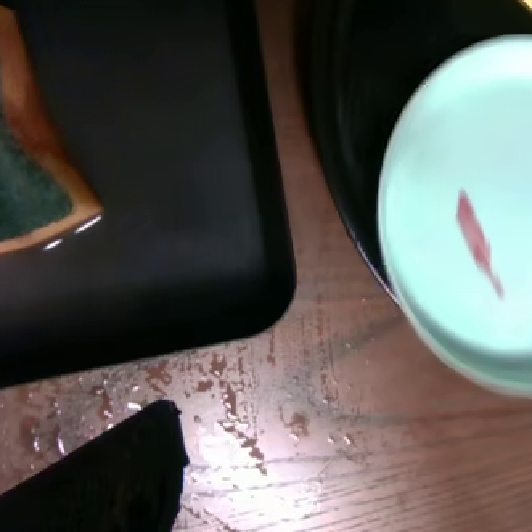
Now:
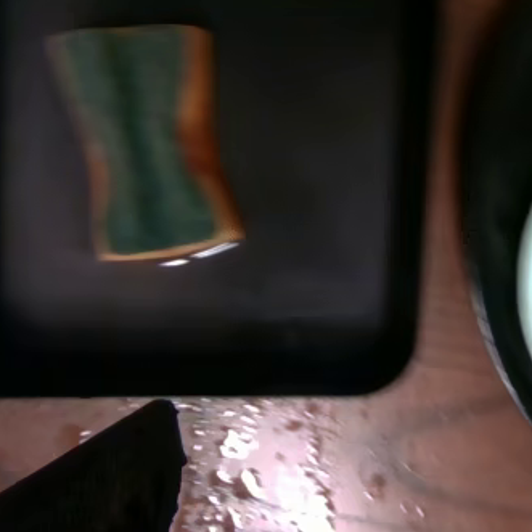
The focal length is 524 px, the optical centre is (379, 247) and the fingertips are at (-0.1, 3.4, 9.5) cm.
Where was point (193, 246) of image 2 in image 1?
[52, 228]
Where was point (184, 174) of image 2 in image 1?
[19, 155]
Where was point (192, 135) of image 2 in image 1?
[18, 115]
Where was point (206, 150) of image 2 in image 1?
[38, 127]
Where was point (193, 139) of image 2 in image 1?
[21, 118]
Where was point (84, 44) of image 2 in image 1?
out of view
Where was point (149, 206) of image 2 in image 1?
out of view
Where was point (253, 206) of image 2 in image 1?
[105, 176]
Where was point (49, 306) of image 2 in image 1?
out of view
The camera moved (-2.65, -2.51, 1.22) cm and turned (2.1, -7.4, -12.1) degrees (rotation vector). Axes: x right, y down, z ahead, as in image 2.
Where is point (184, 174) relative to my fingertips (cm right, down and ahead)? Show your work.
In image 1: (19, 155)
Lens distortion: small
With the camera's turn undone = (19, 155) rotated by (-2.1, 7.4, 12.1) degrees = (135, 120)
Disparity in y = 120 - 174 = -54 px
Pixels from centre = 120 - 247 = -127 px
Depth = (focal length · move down - pixels from centre · move ahead) / disparity = (524 · (-2.51) - (-127) · 1.22) / (-54) = (-1315.24 - (-154.94)) / (-54) = -1160.3 / (-54) = 21.5 cm
Right of the camera = (x - centre x) · depth / focal length = (184 - 379) · 21.5 / 524 = -8.0 cm
Down from the camera = (y - centre y) · depth / focal length = (174 - 247) · 21.5 / 524 = -3.0 cm
Offset = (right, down, depth) - fingertips = (-8.0, -3.0, 21.5) - (-0.1, 3.4, 9.5) = (-7.9, -6.4, 12.0) cm
Would closing now pinch that exact spot? no
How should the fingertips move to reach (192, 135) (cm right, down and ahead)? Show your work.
In image 1: (18, 115)
Lens distortion: small
With the camera's turn undone = (18, 115) rotated by (-2.1, 7.4, 12.1) degrees = (143, 84)
Disparity in y = 84 - 135 = -51 px
Pixels from centre = 84 - 247 = -163 px
Depth = (focal length · move down - pixels from centre · move ahead) / disparity = (524 · (-2.51) - (-163) · 1.22) / (-51) = (-1315.24 - (-198.86)) / (-51) = -1116.38 / (-51) = 21.9 cm
Right of the camera = (x - centre x) · depth / focal length = (192 - 379) · 21.9 / 524 = -7.8 cm
Down from the camera = (y - centre y) · depth / focal length = (135 - 247) · 21.9 / 524 = -4.7 cm
Offset = (right, down, depth) - fingertips = (-7.8, -4.7, 21.9) - (-0.1, 3.4, 9.5) = (-7.7, -8.1, 12.4) cm
Would closing now pinch that exact spot? no
